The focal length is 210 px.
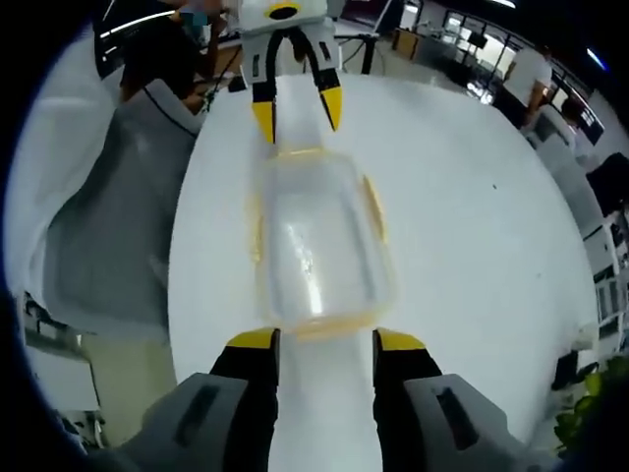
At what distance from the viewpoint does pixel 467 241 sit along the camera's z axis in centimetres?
25.5

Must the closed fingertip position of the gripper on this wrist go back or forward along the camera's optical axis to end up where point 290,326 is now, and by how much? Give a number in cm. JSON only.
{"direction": "forward", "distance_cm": 7.4}

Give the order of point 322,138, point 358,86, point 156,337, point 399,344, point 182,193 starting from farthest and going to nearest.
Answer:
point 358,86
point 322,138
point 182,193
point 156,337
point 399,344

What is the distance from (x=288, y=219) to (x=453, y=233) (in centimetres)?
23.2

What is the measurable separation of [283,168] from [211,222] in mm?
130

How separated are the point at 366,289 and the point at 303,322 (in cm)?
7.7

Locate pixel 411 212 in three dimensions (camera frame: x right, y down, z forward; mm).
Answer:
(122, -37, 269)

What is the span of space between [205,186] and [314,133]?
0.673 feet

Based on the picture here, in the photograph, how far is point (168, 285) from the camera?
21.1 cm

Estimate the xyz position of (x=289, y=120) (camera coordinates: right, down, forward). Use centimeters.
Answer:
(-6.5, -23.0, 35.3)

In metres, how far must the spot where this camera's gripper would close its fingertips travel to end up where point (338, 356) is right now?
0.091

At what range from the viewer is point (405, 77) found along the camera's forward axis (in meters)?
2.340

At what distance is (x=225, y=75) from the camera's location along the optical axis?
658mm

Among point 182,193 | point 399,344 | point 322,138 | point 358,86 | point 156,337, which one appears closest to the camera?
point 399,344

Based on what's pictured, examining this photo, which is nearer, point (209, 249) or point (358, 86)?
point (209, 249)

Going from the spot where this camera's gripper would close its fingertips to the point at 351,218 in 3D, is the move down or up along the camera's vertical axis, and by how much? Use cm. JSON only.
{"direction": "up", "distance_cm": 8.1}

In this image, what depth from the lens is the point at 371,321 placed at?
0.680 feet

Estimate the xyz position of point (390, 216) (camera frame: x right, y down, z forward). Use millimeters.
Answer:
(90, -30, 264)

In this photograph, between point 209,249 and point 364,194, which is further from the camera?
point 364,194

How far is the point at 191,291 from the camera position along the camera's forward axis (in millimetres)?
210

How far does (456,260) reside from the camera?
24.1cm

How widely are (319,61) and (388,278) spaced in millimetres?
249

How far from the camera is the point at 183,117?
0.309m

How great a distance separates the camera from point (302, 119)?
1.161 ft

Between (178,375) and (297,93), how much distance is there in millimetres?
580

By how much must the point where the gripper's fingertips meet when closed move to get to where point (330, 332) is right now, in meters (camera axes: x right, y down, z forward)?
(-0.003, 0.042, 0.073)

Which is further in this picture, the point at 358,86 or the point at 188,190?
the point at 358,86
